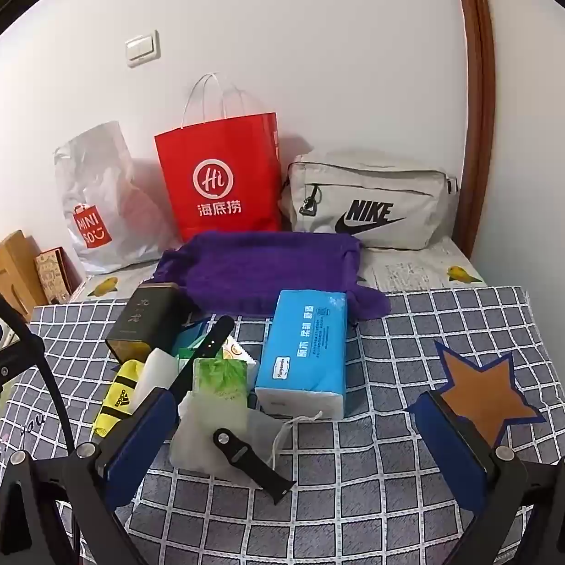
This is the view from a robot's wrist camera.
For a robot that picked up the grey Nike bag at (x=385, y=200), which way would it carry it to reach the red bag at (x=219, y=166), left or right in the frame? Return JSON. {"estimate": "left"}
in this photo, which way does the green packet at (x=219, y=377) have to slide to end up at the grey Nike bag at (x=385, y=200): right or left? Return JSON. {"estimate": "right"}
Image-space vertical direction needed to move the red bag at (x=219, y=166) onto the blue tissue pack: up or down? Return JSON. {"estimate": "down"}
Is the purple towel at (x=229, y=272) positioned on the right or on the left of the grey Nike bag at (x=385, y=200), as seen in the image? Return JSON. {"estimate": "left"}
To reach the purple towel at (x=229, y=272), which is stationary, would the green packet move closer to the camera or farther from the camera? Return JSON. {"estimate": "farther"}
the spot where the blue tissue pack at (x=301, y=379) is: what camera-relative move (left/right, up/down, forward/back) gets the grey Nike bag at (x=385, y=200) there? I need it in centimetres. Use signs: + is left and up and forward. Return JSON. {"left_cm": 17.1, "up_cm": -28.6, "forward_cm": -23.7}
